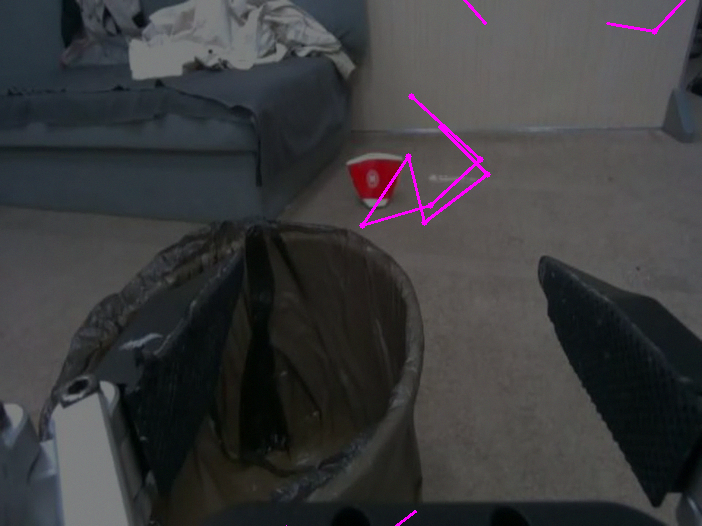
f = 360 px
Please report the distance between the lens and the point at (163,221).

1.081m

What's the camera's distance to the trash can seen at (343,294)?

0.349m

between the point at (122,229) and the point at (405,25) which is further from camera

the point at (405,25)

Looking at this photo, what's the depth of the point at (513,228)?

0.860m

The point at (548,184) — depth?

1.017m

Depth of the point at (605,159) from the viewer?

1.106m

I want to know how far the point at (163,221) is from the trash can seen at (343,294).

0.933m

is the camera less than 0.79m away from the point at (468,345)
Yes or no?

yes

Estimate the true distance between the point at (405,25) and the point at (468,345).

1.094m

